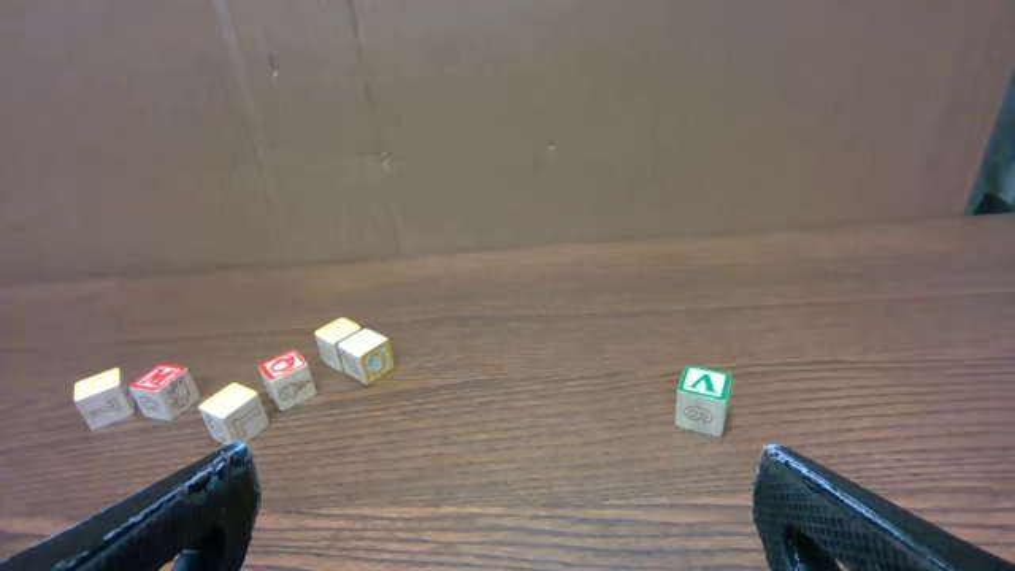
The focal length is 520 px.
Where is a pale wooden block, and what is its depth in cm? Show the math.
Location: (103, 403)
Edge pixels: (94, 377), (111, 423)
Size in the image = √((111 − 94)² + (423 − 377)²) = 49 px
Real size ≈ 3.9 cm
Depth = focal length × real size / size in the image = 520 × 3.9 / 49 = 41.4 cm
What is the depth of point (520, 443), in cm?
34.3
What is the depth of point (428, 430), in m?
0.362
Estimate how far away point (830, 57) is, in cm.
52.2
